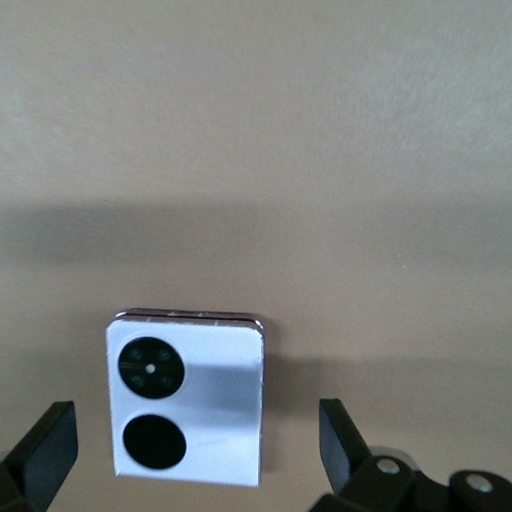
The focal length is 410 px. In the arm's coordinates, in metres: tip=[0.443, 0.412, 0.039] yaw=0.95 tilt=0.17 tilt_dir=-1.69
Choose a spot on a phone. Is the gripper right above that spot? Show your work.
Phone: pixel (188, 410)
Where the gripper would land: (207, 383)
Error right in the picture ≈ -0.010 m
Error up in the picture ≈ -0.014 m
Picture right, in the arm's axes = (cos(yaw), sin(yaw)) = (cos(0.95), sin(0.95)) = (0.582, 0.813)
Picture up, in the arm's axes = (-sin(yaw), cos(yaw)) = (-0.813, 0.582)
Move = error right * picture right + error up * picture up = -0.010 * (0.582, 0.813) + (-0.014) * (-0.813, 0.582) = (0.006, -0.016) m
Target = tip + move = (0.443, 0.412) + (0.006, -0.016) = (0.449, 0.396) m
Length of the move = sqrt(0.006^2 + (-0.016)^2) = 0.017 m
Lined up (within 0.02 m)? 0.017 < 0.02, so yes
